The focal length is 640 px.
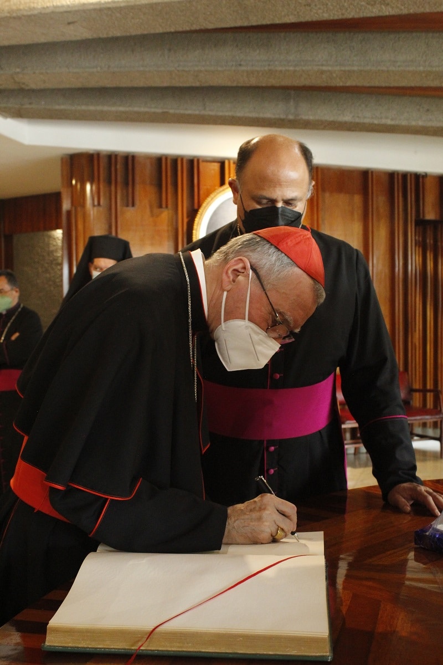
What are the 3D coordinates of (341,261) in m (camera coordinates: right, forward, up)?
(0.44, 2.35, 0.26)

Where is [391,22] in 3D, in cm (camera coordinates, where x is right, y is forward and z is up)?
(126, 477, 230)

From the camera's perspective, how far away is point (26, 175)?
8.66 metres

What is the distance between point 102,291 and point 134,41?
4.42m

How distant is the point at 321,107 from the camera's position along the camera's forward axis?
20.7 ft

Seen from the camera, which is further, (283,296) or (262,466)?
(262,466)

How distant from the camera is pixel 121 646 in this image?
917mm

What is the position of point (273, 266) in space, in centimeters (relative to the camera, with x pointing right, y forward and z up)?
(13, 156, 16)

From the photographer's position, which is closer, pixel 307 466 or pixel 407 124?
pixel 307 466

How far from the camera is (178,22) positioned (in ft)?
14.5

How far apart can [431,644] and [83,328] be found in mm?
896

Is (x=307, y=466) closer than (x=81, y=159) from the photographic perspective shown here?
Yes

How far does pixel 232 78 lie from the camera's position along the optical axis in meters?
5.43

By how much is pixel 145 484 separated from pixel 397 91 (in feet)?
18.9

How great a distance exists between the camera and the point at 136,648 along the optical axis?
35.9 inches

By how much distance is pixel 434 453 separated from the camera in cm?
777

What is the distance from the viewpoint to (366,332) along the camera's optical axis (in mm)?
2250

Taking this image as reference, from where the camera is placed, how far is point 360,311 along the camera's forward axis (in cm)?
229

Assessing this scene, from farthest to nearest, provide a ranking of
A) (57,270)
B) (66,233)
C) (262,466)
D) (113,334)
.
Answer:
(57,270) → (66,233) → (262,466) → (113,334)

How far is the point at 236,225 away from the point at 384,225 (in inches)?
243

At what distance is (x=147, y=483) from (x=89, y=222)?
627 cm

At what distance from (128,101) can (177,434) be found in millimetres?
5368

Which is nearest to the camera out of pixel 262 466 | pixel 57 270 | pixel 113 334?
pixel 113 334
